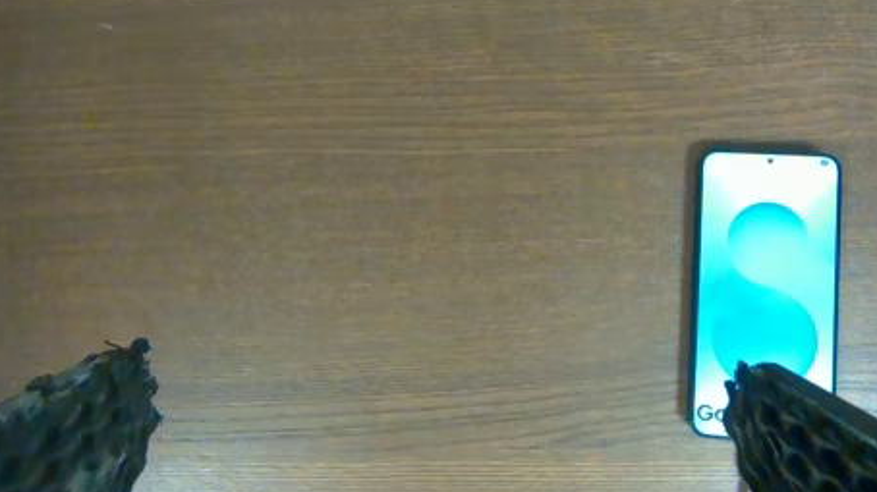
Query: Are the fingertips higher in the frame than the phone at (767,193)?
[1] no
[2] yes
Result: 1
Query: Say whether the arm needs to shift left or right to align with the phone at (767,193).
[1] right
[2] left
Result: 1
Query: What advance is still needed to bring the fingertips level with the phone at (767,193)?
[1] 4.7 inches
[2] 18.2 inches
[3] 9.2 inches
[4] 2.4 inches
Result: 3
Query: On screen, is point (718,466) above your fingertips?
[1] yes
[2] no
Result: 2
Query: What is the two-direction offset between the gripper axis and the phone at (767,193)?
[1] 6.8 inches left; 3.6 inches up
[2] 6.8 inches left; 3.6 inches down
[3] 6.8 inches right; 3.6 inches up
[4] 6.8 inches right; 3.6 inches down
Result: 4
